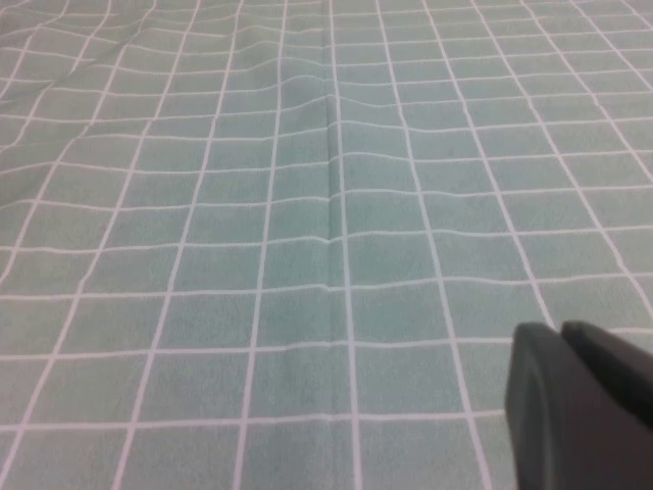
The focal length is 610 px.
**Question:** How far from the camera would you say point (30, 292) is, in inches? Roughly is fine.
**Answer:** Along the camera's viewing axis, point (30, 292) is 13 in out.

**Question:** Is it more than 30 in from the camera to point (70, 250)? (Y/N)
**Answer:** N.

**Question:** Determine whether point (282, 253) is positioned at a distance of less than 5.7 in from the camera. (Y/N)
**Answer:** N.

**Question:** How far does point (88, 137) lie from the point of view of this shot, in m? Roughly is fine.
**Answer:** The camera is separated from point (88, 137) by 0.45 m.

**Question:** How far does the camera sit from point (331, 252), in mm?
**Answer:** Relative to the camera, point (331, 252) sits at a depth of 337 mm.

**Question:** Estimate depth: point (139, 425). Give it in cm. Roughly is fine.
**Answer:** In this image, the depth of point (139, 425) is roughly 26 cm.

